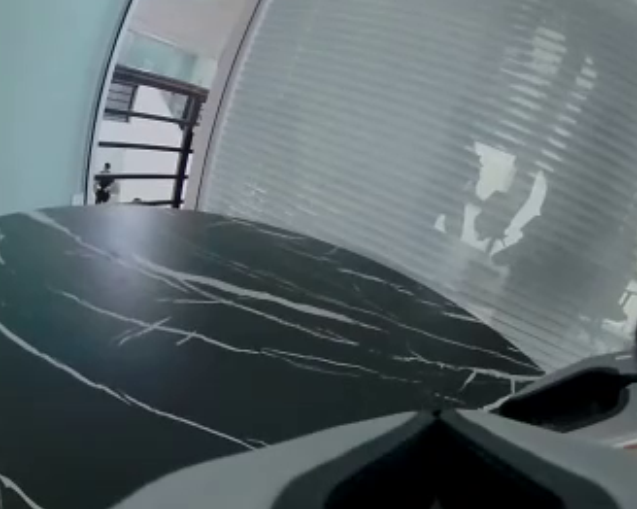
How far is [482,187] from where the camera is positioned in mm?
468

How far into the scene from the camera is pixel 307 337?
30.5 centimetres

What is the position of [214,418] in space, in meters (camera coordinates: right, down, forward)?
(-0.079, 0.111, 0.200)

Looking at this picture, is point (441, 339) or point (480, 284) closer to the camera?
point (441, 339)

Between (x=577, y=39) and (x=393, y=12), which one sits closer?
(x=577, y=39)

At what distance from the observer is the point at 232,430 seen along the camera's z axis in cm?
19.4

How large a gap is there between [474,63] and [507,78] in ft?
0.227

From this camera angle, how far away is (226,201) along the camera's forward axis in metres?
0.807

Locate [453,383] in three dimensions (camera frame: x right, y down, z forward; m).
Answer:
(0.133, 0.138, 0.267)

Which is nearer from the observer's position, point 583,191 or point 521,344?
point 583,191

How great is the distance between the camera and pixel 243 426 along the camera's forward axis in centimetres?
19.8

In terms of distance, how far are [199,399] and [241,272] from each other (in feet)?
0.655

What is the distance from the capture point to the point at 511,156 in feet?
1.412

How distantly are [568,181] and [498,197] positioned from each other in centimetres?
13.4

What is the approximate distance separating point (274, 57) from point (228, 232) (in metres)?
0.451

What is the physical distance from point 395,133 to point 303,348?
44.4cm

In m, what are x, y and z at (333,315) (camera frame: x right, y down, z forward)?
(0.015, 0.072, 0.351)

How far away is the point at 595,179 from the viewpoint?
0.350 metres

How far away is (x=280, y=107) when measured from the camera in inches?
26.55

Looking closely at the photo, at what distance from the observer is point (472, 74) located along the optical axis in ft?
1.458

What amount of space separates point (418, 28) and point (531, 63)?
0.230 metres
